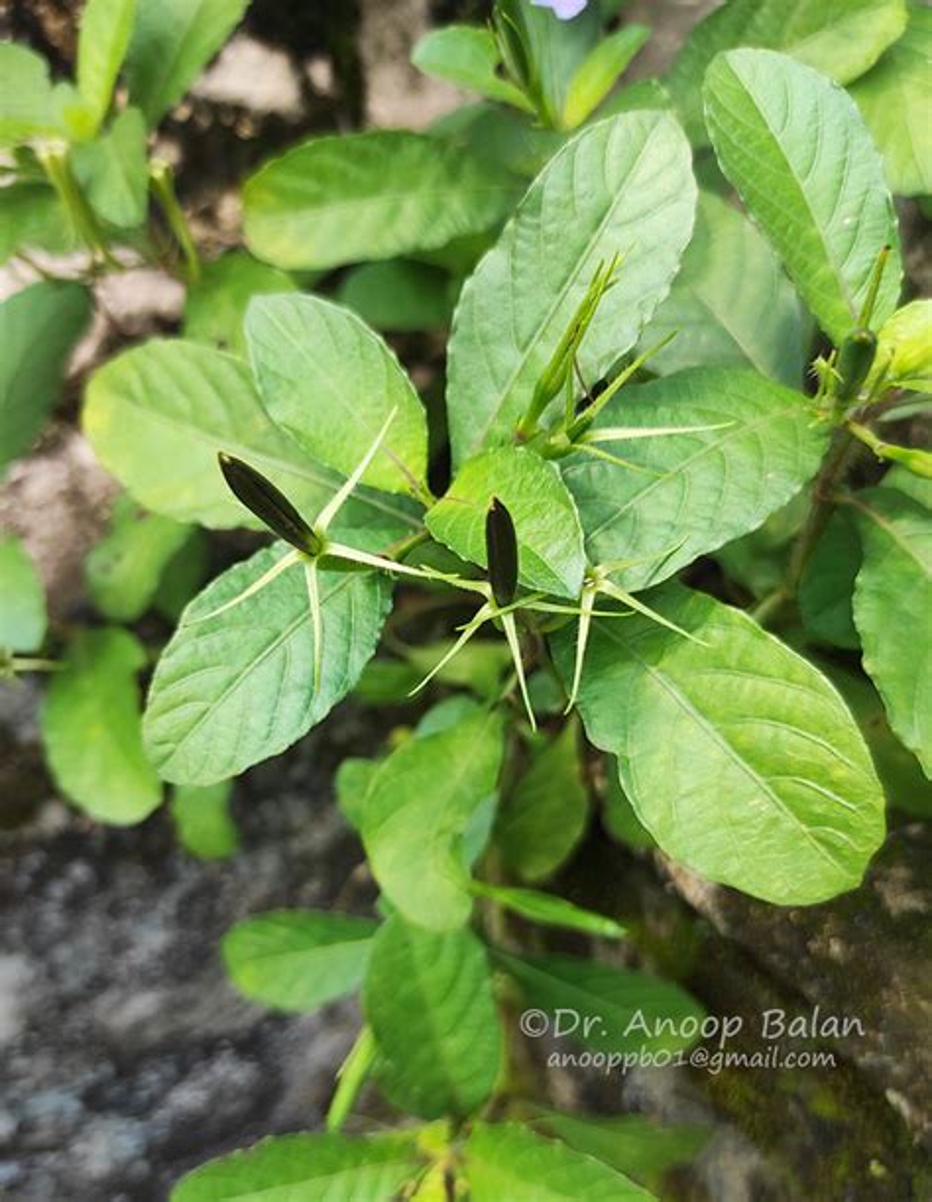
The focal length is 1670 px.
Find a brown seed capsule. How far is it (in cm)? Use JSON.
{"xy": [502, 553], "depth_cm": 20.6}
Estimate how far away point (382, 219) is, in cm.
29.3
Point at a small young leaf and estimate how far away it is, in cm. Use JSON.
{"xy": [807, 183], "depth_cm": 24.5}
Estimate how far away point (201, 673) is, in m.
0.238
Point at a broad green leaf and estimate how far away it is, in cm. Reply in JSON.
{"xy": [561, 270], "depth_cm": 24.7}
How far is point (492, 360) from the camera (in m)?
0.250
